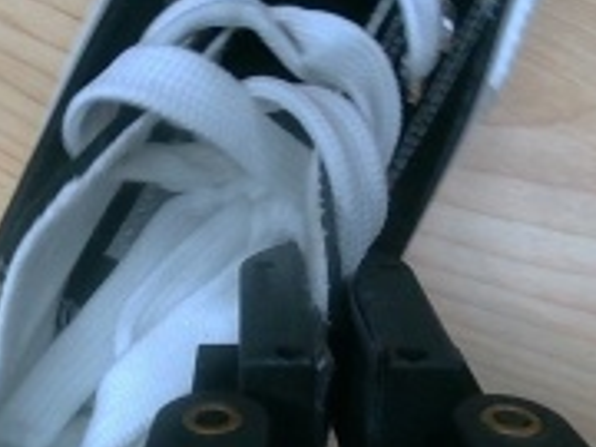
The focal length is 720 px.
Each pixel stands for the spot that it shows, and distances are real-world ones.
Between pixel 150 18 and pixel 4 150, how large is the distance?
0.167 feet

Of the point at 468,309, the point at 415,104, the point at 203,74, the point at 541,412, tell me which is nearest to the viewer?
the point at 541,412

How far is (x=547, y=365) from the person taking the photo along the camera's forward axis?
0.17 meters

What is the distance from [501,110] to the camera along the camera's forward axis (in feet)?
0.62

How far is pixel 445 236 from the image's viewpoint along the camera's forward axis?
18.0 cm

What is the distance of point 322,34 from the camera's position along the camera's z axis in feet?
0.41

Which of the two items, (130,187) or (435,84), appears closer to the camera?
(130,187)

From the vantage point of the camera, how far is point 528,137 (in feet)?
0.62

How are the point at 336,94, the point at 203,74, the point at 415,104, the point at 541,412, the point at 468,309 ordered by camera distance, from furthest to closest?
the point at 468,309, the point at 415,104, the point at 336,94, the point at 203,74, the point at 541,412

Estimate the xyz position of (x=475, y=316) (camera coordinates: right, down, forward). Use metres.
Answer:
(0.042, 0.023, 0.176)

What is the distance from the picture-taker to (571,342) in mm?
176

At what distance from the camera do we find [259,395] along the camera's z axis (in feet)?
0.26

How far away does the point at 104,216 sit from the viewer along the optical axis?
0.13 meters

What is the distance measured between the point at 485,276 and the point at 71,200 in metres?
0.10

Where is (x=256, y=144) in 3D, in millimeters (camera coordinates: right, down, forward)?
(-6, -12, 108)

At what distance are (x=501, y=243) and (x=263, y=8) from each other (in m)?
0.09

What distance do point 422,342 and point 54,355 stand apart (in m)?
0.08

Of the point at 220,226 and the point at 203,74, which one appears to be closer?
the point at 203,74

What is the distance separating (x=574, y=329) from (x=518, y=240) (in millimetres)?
25

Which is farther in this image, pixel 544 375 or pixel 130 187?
pixel 544 375

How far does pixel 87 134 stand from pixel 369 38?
0.05 metres

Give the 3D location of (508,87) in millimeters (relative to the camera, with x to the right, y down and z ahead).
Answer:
(53, -34, 192)

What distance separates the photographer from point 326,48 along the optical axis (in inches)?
4.94
